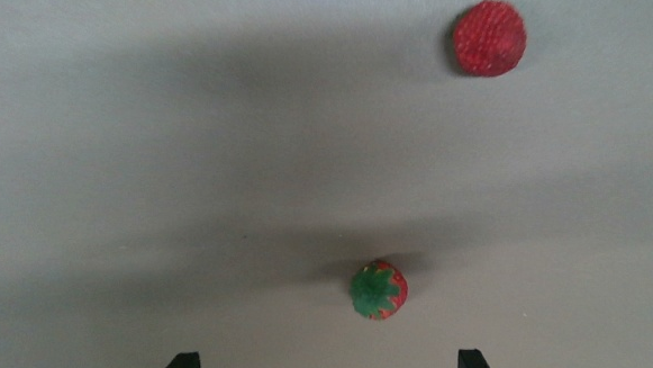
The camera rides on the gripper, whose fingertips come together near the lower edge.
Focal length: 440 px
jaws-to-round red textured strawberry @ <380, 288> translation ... 23 millimetres right; 4 millimetres up; 70 millimetres forward
